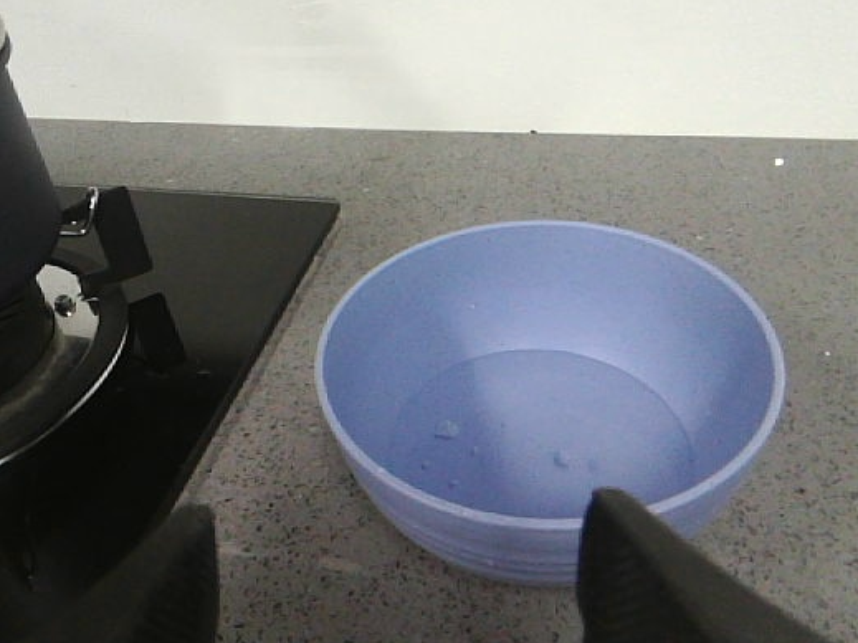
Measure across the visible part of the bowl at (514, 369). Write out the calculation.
True size ≈ 14.4 cm
Edges: (352, 471), (759, 308)
Apparent size = √((759 - 352)² + (471 - 308)²) = 438 px
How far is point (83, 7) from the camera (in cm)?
54.5
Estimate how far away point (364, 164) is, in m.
0.52
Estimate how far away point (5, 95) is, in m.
0.32
